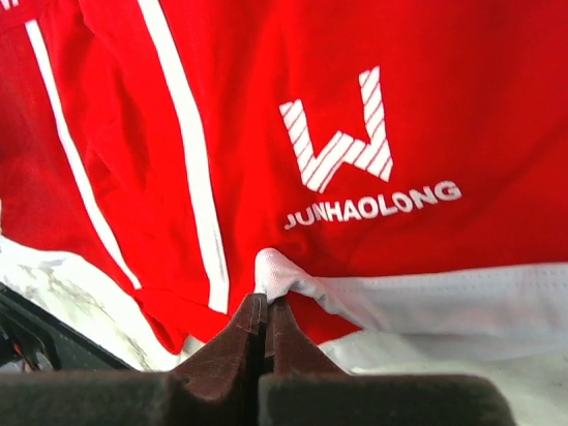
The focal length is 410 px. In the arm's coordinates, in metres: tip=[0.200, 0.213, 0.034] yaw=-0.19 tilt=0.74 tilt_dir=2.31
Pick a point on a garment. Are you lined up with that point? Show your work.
Garment: pixel (396, 162)
Going straight down, the gripper lands at: (286, 291)
Offset right in the image ≈ 0.038 m
Offset up in the image ≈ 0.055 m
Image right, in the arm's axes = (cos(yaw), sin(yaw)) = (cos(-0.19), sin(-0.19)) = (0.982, -0.189)
Image up, in the arm's axes = (-sin(yaw), cos(yaw)) = (0.189, 0.982)
Move = offset right × image right + offset up × image up = 0.038 × (0.982, -0.189) + 0.055 × (0.189, 0.982) = (0.048, 0.047) m
New position = tip + move = (0.200, 0.213) + (0.048, 0.047) = (0.248, 0.260) m
Length of the move = √(0.048² + 0.047²) = 0.067 m
Lined up (within 0.02 m)? 0.067 ≥ 0.02, so no
